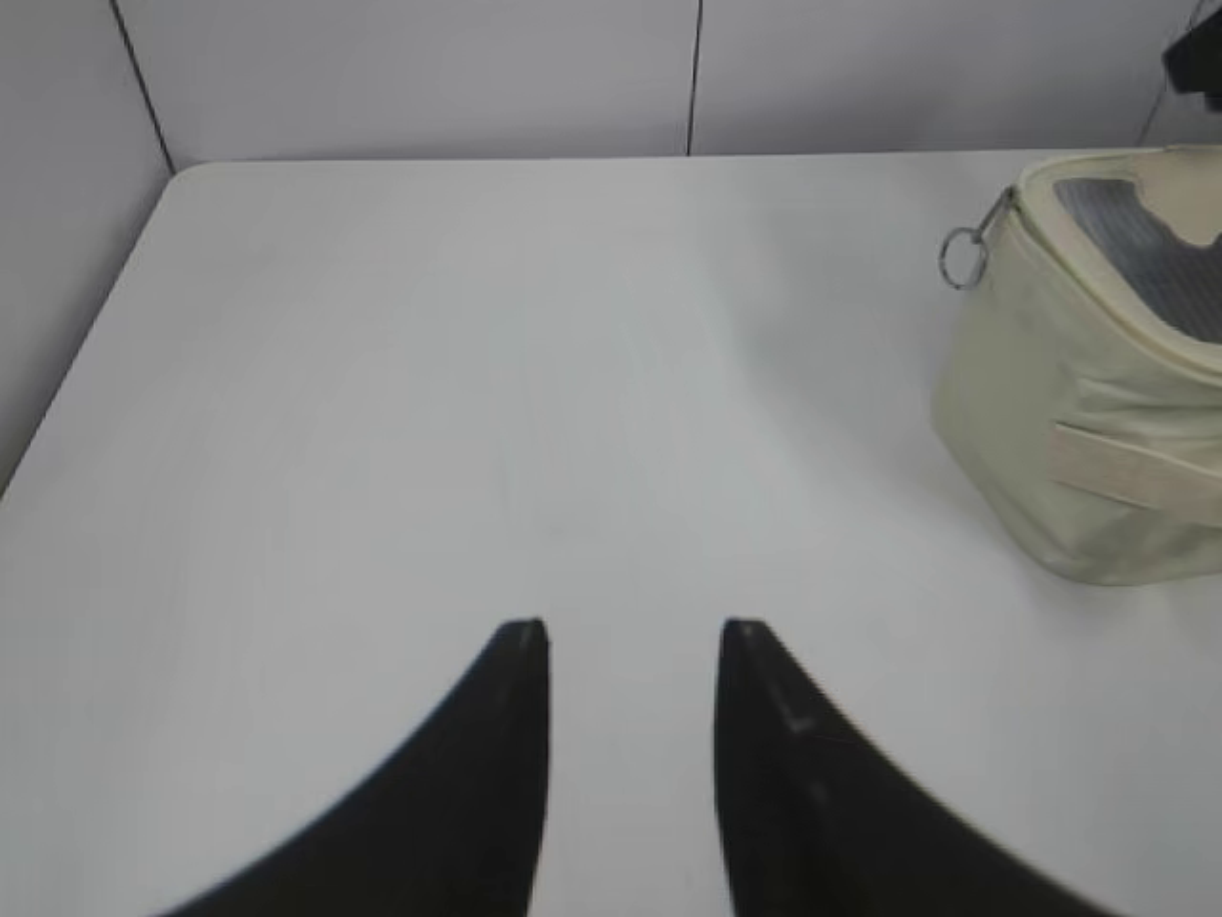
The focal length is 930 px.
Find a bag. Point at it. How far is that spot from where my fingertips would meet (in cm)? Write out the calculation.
Where the fingertips would meet: pixel (634, 685), depth ≈ 12.0 cm
Bag: pixel (1089, 365), depth ≈ 37.2 cm
Ahead = object depth - fingertip depth = 37.2 - 12.0 = 25.2 cm
Right of the fingertips ≈ 18.4 cm
Down from the fingertips ≈ -5.9 cm
Distance = √(ahead² + right² + down²) = √(25.2² + 18.4² + (-5.9)²) = 31.8 cm
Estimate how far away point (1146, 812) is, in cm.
36.8
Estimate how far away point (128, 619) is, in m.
0.418
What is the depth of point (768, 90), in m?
0.702
